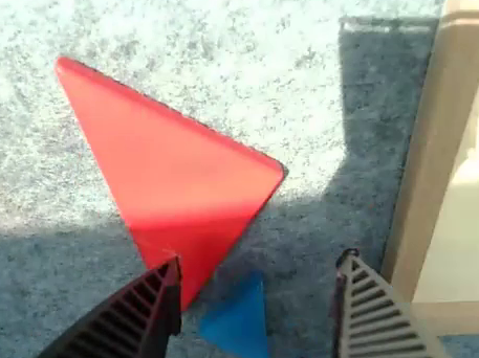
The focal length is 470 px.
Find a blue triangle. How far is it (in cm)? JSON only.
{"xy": [233, 327], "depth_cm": 16.9}
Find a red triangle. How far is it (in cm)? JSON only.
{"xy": [189, 186], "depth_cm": 14.0}
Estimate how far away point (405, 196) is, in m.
0.143
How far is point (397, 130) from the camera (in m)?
0.136
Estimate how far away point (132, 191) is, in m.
0.142
